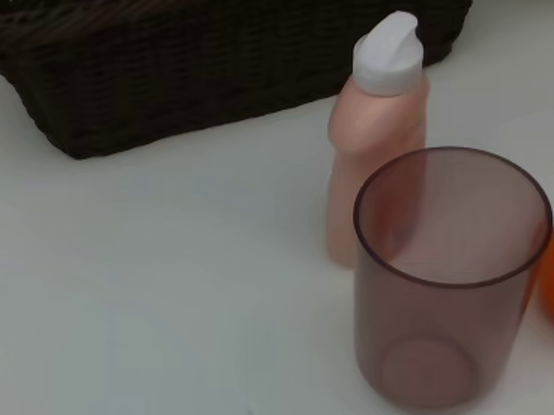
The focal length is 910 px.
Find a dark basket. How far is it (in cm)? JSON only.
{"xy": [116, 65], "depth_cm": 45.8}
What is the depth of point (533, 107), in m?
0.508
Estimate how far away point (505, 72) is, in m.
0.526
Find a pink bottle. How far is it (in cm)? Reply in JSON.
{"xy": [377, 125], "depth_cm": 38.7}
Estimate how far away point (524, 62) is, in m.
0.530
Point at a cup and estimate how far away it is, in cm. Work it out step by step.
Pixel: (454, 221)
Edges: (453, 148), (453, 409)
Size in pixels = 409 - 148 = 261 px
Real size ≈ 10.8 cm
Depth = focal length × real size / size in pixels = 910 × 10.8 / 261 = 37.7 cm
